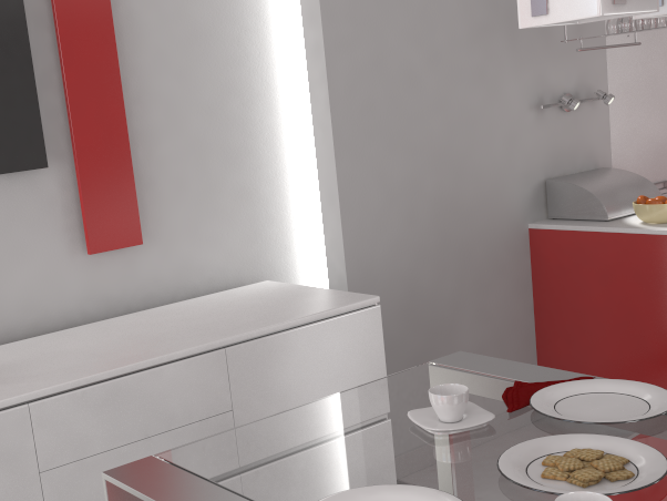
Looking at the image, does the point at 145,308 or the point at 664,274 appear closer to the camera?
the point at 145,308

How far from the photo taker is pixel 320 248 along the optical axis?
12.7ft

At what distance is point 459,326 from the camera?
4093 mm

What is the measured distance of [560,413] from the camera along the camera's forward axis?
1.56m

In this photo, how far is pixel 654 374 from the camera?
3.98 m

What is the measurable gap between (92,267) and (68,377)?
30.8 inches

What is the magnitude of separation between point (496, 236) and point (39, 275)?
1969 mm

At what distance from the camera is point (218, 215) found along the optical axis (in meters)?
3.55

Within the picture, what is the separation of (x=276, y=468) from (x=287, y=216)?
2360 mm

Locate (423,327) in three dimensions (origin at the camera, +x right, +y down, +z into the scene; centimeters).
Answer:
(36, 31, 396)

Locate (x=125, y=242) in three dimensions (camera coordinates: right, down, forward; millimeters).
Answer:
(-695, -28, 3246)

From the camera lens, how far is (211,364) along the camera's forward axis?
275cm

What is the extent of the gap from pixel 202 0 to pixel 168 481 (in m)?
2.38

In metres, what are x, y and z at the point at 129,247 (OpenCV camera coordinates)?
(-0.70, -0.01, 3.32)

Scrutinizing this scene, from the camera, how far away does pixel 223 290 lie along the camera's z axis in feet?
11.8

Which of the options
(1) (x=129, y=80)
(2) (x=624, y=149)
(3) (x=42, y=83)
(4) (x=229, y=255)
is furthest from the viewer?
(2) (x=624, y=149)

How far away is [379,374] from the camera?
10.4 ft

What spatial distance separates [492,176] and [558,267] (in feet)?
1.59

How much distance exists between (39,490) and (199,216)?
1.32 m

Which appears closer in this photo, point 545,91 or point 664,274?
point 664,274

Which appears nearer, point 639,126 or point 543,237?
point 543,237

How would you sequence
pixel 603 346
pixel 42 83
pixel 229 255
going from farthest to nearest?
pixel 603 346 > pixel 229 255 > pixel 42 83

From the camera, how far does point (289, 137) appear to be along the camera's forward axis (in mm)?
3740
